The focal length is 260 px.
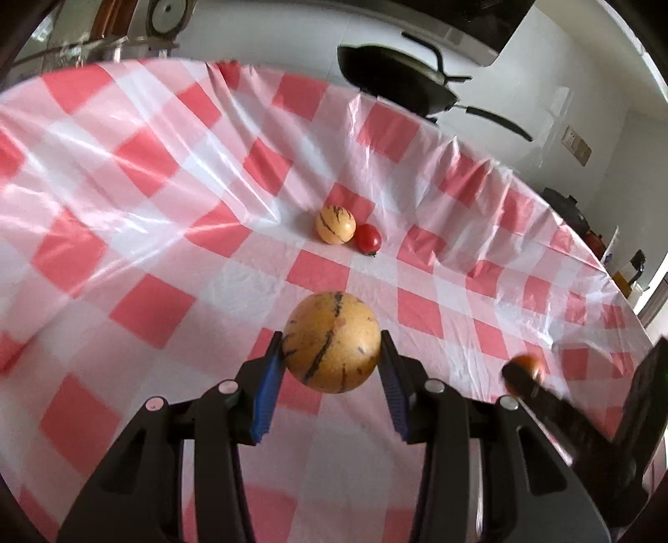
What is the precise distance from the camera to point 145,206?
17.1 centimetres

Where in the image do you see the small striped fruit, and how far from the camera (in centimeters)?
(335, 226), 27.5 centimeters

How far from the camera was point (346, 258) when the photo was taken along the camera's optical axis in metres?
0.292

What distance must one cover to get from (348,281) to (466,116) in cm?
82.2

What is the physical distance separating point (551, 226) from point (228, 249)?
0.419 metres

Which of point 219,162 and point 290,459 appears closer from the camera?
point 290,459

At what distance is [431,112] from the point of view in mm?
466

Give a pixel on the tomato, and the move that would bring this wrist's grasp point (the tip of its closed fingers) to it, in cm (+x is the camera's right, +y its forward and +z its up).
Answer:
(368, 238), offset (4.0, 17.1, 7.8)

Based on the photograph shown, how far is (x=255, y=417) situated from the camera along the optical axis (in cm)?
6.6

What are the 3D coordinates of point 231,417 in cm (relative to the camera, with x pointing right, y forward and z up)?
(-3.1, 6.5, -4.3)

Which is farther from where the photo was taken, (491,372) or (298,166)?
(298,166)

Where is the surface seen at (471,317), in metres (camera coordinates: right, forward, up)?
(0.176, 0.293, -0.055)

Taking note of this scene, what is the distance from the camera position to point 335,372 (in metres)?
0.095

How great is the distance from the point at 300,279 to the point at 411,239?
16.9 centimetres

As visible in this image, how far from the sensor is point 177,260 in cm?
20.2

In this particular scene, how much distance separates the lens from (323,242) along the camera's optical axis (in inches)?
11.78

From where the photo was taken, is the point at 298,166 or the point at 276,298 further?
the point at 298,166

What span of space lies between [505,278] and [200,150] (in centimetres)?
43.6

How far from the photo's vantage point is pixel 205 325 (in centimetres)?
16.9

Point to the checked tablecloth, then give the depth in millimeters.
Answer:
(175, 234), 211 millimeters
